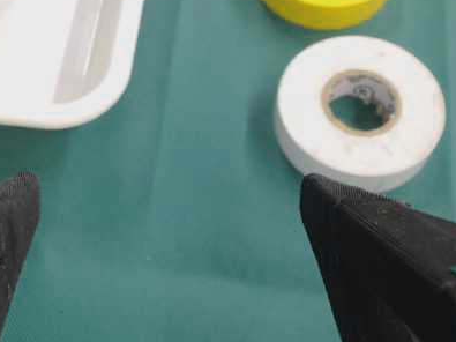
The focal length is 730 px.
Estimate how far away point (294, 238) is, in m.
0.330
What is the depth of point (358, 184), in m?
0.331
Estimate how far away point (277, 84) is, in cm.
37.1
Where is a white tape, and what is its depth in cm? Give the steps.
Position in the image: (373, 69)
Edge pixels: (278, 90), (442, 132)
Span in the image = √((442 - 278)² + (132 - 90)²) = 169 px
Actual span ≈ 7.7 cm
Distance from the camera = focal length × actual span / span in the image = 730 × 7.7 / 169 = 33.3 cm
